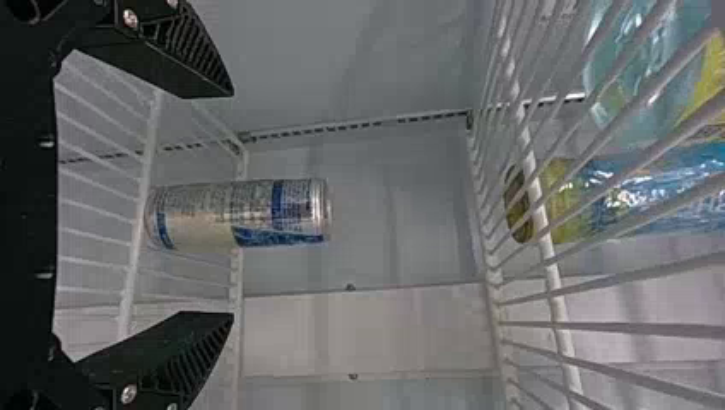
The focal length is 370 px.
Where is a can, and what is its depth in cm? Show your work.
Location: (238, 214)
Opposite edges: (149, 220), (330, 209)
Span in pixels = √((330 − 149)² + (220 − 209)²) = 181 px
Real span ≈ 13.4 cm
Depth = focal length × real span / span in pixels = 370 × 13.4 / 181 = 27.4 cm
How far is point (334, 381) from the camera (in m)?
0.389
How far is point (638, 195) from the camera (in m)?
0.242
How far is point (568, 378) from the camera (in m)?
0.195
